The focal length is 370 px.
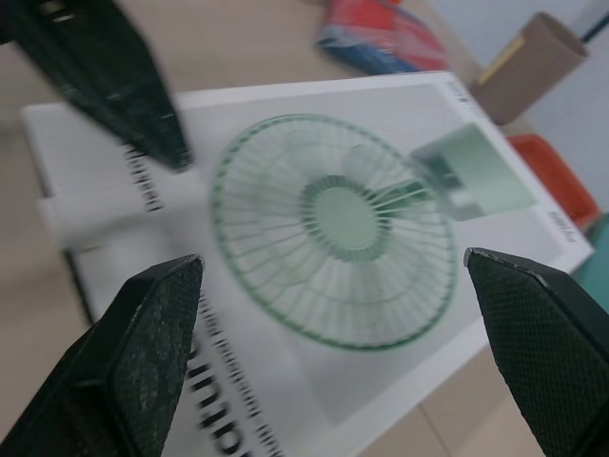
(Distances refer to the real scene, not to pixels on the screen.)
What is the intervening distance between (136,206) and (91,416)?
9.0 cm

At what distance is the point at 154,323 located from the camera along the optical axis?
7.1cm

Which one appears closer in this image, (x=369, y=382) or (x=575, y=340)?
(x=575, y=340)

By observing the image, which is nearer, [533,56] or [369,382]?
[369,382]

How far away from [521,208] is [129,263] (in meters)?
0.22

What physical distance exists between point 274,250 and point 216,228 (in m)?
0.02

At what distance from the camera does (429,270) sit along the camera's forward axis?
171 millimetres

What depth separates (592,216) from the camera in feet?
1.39

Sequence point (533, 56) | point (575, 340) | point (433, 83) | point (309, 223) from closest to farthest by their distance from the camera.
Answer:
1. point (575, 340)
2. point (309, 223)
3. point (433, 83)
4. point (533, 56)

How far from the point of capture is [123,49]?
126 mm

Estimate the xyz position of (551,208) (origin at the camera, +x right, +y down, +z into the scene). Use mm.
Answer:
(160, -14, 239)

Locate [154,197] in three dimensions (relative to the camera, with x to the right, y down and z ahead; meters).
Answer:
(-0.055, -0.012, 0.138)

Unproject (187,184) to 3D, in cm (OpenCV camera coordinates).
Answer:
(-4.5, -1.8, 14.6)

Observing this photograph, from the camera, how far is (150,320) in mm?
69

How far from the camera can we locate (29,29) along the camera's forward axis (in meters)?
0.11

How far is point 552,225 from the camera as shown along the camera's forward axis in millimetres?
230

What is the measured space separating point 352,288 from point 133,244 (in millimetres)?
83

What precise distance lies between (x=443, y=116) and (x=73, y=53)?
20.6 cm

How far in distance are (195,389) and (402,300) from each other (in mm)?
88

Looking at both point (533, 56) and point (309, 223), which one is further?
point (533, 56)

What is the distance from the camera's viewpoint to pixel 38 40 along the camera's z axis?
0.375 ft

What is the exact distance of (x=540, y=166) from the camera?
0.43 metres

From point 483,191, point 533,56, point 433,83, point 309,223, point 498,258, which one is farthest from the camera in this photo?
point 533,56
